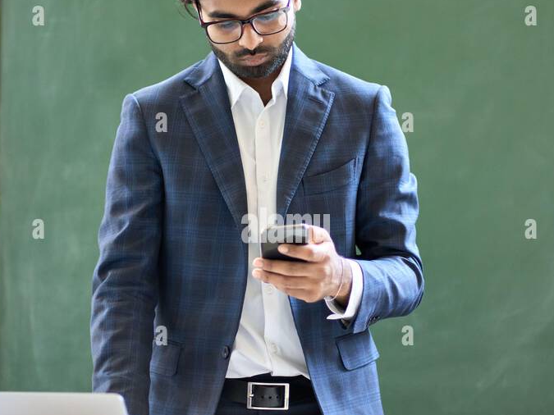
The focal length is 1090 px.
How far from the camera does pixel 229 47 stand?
183cm

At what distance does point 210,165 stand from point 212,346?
32 cm

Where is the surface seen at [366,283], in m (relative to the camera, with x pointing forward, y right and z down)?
(1.65, 0.14, 0.12)

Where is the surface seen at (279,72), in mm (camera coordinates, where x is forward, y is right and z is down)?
(1926, 4, -237)

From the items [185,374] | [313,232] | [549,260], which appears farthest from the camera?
[549,260]

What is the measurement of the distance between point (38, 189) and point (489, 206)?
119cm

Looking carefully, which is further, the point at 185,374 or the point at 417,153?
the point at 417,153

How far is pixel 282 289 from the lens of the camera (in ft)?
5.00

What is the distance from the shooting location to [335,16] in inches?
114

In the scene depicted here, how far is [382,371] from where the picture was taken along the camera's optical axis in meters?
2.80

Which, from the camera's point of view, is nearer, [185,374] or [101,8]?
[185,374]

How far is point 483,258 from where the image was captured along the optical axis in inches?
110

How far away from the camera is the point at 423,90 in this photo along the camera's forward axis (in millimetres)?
2855

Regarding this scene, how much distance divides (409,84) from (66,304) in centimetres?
107

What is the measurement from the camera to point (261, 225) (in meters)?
1.84

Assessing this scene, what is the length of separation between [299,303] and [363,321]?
13 centimetres

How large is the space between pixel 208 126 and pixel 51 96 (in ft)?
3.79

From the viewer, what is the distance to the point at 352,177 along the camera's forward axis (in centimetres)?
187

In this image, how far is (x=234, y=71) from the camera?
1892 millimetres

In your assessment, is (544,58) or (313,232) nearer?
(313,232)

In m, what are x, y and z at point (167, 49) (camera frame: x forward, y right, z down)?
(2.92, -0.29, -0.42)

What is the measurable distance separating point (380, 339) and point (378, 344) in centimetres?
1

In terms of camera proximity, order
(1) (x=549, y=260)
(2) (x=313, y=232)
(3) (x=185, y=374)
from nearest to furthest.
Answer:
1. (2) (x=313, y=232)
2. (3) (x=185, y=374)
3. (1) (x=549, y=260)
